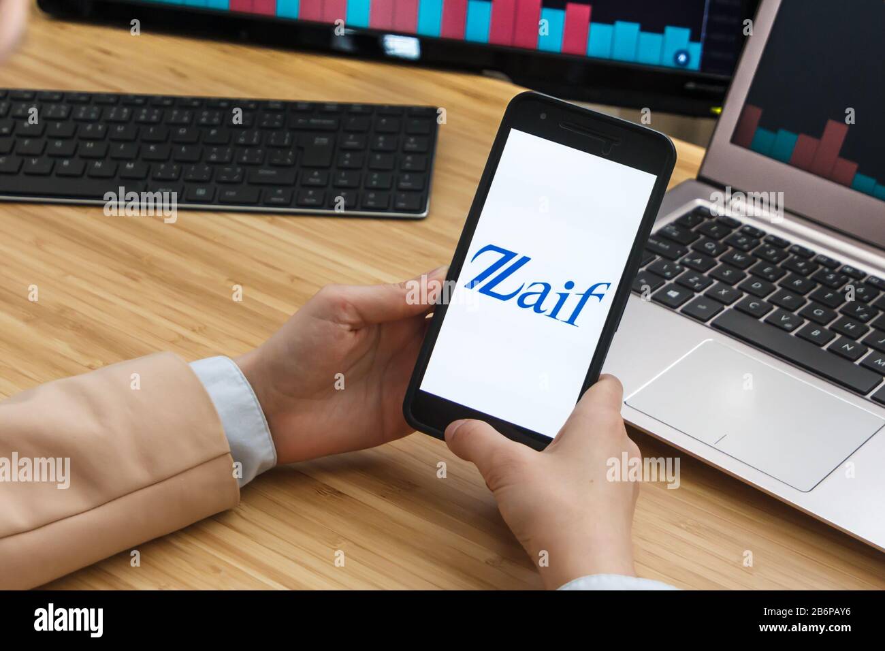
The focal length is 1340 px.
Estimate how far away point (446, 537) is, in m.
0.55
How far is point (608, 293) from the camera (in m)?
0.57
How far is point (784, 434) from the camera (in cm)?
58.4
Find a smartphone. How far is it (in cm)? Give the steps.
Location: (539, 270)
Edges: (441, 438), (605, 116)
Size in pixels = sqrt((605 - 441)^2 + (438 - 116)^2) = 361 px
Actual size: about 15.5 cm
Depth = focal length * actual size / size in pixels = 1340 * 15.5 / 361 = 57.5 cm
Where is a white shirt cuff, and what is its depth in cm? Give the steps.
Location: (238, 415)
Edges: (212, 357), (262, 472)
Size in pixels = sqrt((262 - 212)^2 + (472 - 357)^2) = 125 px
Actual size: about 5.4 cm
Depth = focal length * actual size / size in pixels = 1340 * 5.4 / 125 = 57.9 cm
